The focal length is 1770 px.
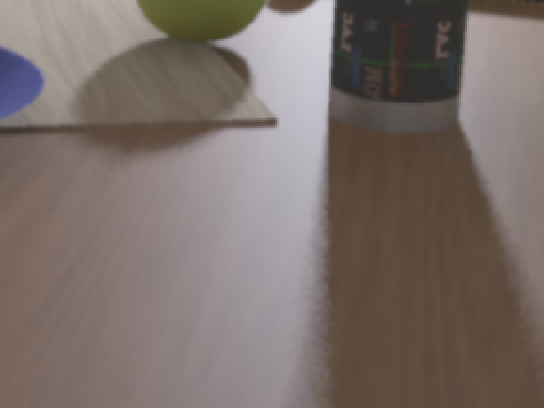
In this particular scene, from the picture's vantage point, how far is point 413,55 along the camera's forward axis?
862 millimetres

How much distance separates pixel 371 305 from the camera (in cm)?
66.3

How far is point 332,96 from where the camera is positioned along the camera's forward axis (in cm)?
89.2

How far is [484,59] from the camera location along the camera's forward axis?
1020mm

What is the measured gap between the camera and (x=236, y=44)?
3.368ft

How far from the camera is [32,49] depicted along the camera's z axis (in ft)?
3.22
